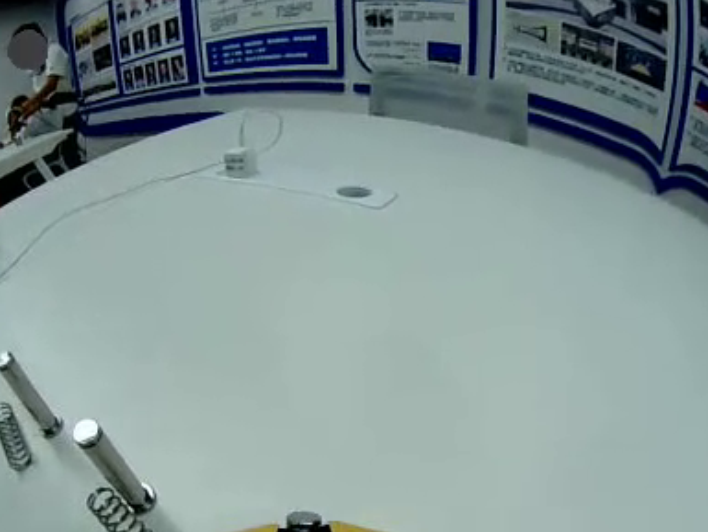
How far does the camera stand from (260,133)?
0.78 meters

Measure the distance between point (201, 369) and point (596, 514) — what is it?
236mm

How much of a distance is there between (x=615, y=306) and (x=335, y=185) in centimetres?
34.7

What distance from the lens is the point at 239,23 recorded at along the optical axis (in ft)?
7.17

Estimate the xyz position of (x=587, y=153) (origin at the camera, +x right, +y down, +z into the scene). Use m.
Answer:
(1.210, -0.636, 1.694)

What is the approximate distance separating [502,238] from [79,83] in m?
4.72

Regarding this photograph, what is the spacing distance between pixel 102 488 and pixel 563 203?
0.60 metres

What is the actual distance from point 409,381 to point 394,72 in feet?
3.21

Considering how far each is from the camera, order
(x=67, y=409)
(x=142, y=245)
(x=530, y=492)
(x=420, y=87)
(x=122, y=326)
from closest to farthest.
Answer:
(x=530, y=492) < (x=67, y=409) < (x=122, y=326) < (x=142, y=245) < (x=420, y=87)

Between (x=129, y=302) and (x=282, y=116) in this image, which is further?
(x=282, y=116)

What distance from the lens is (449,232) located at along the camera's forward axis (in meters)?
0.38

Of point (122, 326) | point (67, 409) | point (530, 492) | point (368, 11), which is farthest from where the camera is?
point (368, 11)

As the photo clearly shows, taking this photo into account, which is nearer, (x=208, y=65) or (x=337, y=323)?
(x=337, y=323)

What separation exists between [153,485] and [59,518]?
56 millimetres

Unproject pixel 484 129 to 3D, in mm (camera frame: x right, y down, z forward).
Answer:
(352, -375, 958)

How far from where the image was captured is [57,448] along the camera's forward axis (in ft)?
0.49

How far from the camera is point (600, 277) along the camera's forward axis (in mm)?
334

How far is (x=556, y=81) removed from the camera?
1.60 meters

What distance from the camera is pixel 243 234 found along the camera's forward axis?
361 millimetres

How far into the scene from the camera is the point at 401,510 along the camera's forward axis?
143mm

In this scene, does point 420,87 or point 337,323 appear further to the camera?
point 420,87

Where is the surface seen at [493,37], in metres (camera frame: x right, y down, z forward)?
(0.730, -1.192, 1.640)

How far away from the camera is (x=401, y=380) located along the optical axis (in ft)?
0.69
